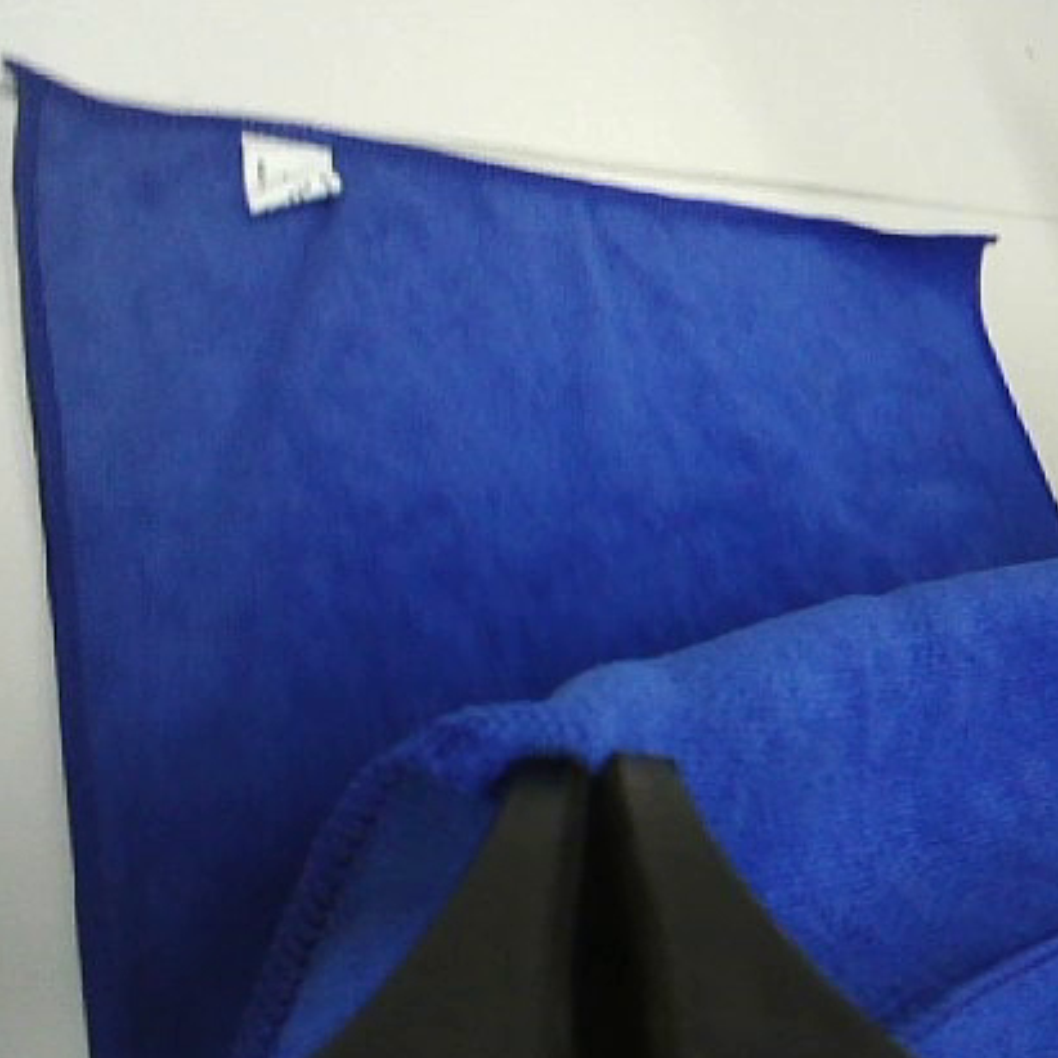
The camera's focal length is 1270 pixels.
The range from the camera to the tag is 0.343 m.
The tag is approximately 0.026 m in width.
